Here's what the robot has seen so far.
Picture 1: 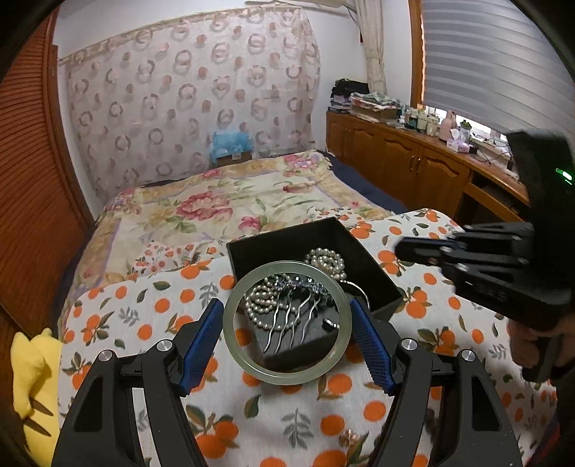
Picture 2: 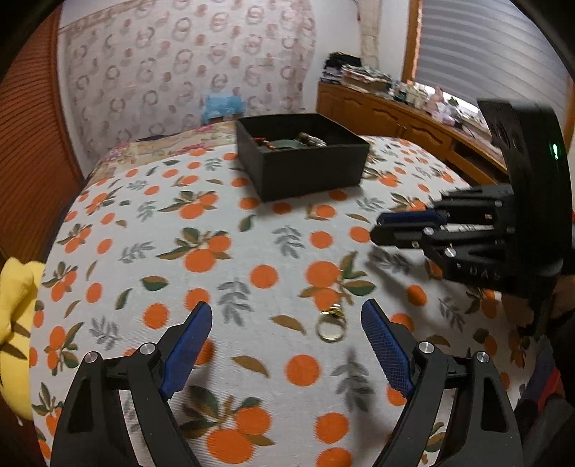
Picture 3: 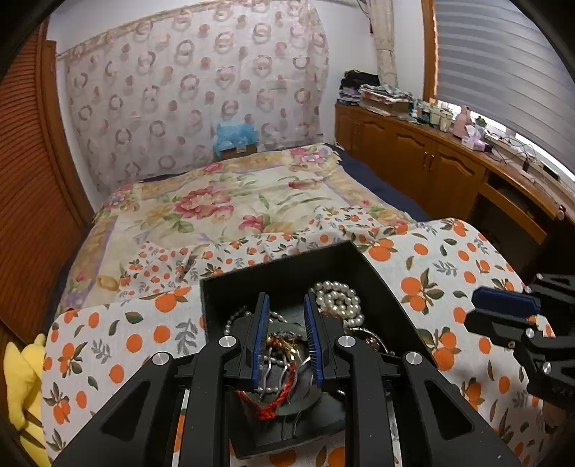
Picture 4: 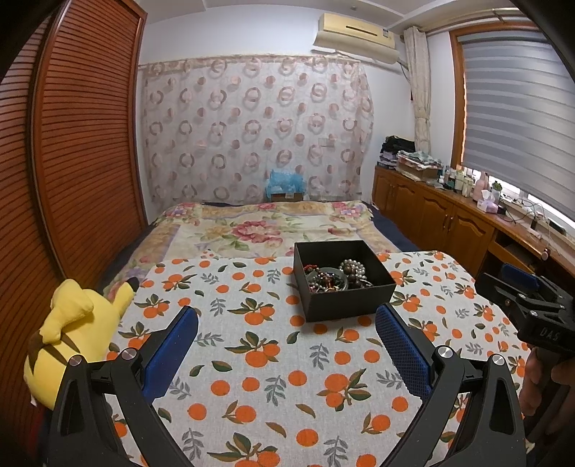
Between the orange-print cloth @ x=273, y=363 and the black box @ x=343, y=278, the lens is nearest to the orange-print cloth.
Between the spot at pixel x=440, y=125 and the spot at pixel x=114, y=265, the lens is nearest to the spot at pixel x=114, y=265.
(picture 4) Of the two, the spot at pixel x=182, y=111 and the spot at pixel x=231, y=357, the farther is the spot at pixel x=182, y=111.
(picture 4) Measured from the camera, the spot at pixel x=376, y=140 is 80 inches away.
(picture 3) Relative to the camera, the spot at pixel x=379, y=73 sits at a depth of 55 inches.
